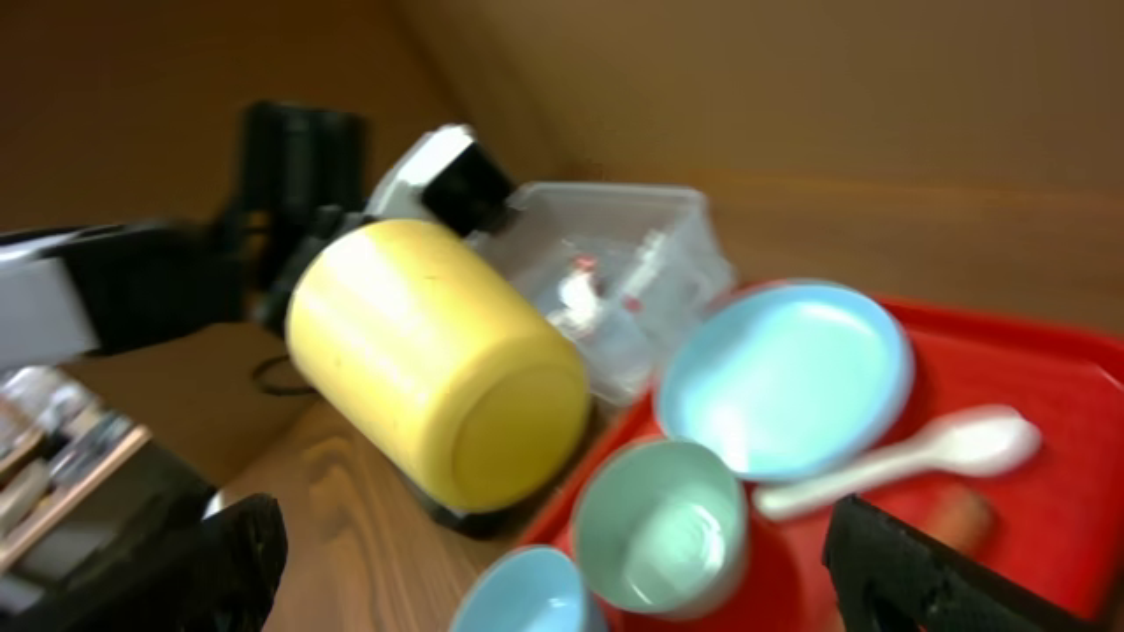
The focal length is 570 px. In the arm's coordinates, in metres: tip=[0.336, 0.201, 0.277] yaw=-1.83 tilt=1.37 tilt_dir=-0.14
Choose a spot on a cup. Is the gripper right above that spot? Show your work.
Cup: pixel (438, 360)
Where the gripper would land: below the picture
Offset right in the picture ≈ -0.034 m
Offset up in the picture ≈ 0.055 m
Picture right, in the arm's axes = (cos(yaw), sin(yaw)) = (cos(-1.83), sin(-1.83)) = (-0.256, -0.967)
Picture up, in the arm's axes = (-sin(yaw), cos(yaw)) = (0.967, -0.256)
Move = offset right × picture right + offset up × picture up = -0.034 × (-0.256, -0.967) + 0.055 × (0.967, -0.256) = (0.062, 0.019) m
Target = tip + move = (0.336, 0.201) + (0.062, 0.019) = (0.398, 0.220) m
Length of the move = √(0.062² + 0.019²) = 0.065 m
Lined up (within 0.02 m)? 0.065 ≥ 0.02, so no
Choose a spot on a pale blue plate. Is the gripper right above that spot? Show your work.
Pale blue plate: pixel (791, 378)
Where the gripper would land: below the picture
Offset right in the picture ≈ 0.045 m
Offset up in the picture ≈ 0.264 m
Picture right, in the arm's axes = (cos(yaw), sin(yaw)) = (cos(-1.83), sin(-1.83)) = (-0.256, -0.967)
Picture up, in the arm's axes = (-sin(yaw), cos(yaw)) = (0.967, -0.256)
Move = offset right × picture right + offset up × picture up = 0.045 × (-0.256, -0.967) + 0.264 × (0.967, -0.256) = (0.244, -0.111) m
Target = tip + move = (0.336, 0.201) + (0.244, -0.111) = (0.580, 0.090) m
Length of the move = √(0.244² + (-0.111)²) = 0.268 m
Lined up (within 0.02 m)? 0.268 ≥ 0.02, so no
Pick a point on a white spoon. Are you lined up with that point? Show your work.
White spoon: pixel (896, 460)
Where the gripper would land: below the picture
Offset right in the picture ≈ 0.080 m
Offset up in the picture ≈ 0.165 m
Picture right, in the arm's axes = (cos(yaw), sin(yaw)) = (cos(-1.83), sin(-1.83)) = (-0.256, -0.967)
Picture up, in the arm's axes = (-sin(yaw), cos(yaw)) = (0.967, -0.256)
Move = offset right × picture right + offset up × picture up = 0.080 × (-0.256, -0.967) + 0.165 × (0.967, -0.256) = (0.139, -0.120) m
Target = tip + move = (0.336, 0.201) + (0.139, -0.120) = (0.475, 0.081) m
Length of the move = √(0.139² + (-0.120)²) = 0.184 m
Lined up (within 0.02 m)? 0.184 ≥ 0.02, so no
